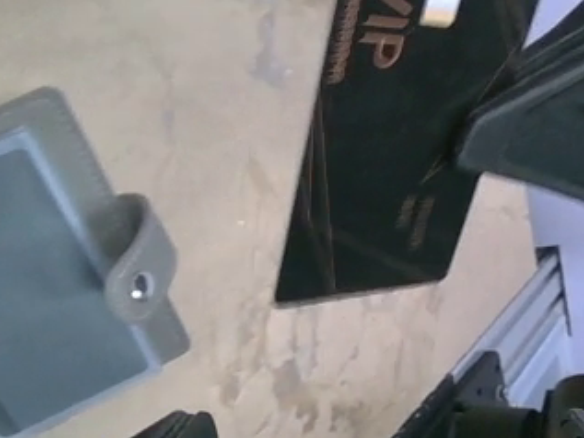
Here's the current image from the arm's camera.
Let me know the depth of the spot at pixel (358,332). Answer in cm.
49 centimetres
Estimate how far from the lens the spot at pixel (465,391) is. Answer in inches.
23 inches
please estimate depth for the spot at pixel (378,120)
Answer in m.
0.17 metres
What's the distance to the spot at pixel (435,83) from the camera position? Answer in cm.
17 centimetres
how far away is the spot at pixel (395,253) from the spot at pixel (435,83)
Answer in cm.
4 centimetres
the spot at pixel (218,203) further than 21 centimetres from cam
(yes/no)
yes
